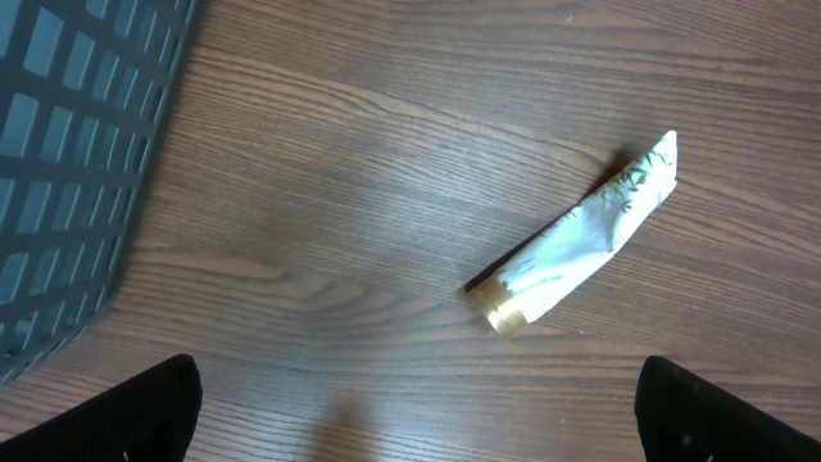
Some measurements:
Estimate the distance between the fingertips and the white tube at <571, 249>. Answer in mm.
I'd put it at 277 millimeters.
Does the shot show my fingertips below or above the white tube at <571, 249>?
In the shot, the fingertips are below the white tube at <571, 249>.
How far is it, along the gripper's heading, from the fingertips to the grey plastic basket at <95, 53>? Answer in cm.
Roughly 14.9 centimeters ahead of the tips.
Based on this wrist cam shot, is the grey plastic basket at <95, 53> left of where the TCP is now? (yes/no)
yes
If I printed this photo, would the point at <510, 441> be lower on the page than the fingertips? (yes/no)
Yes.
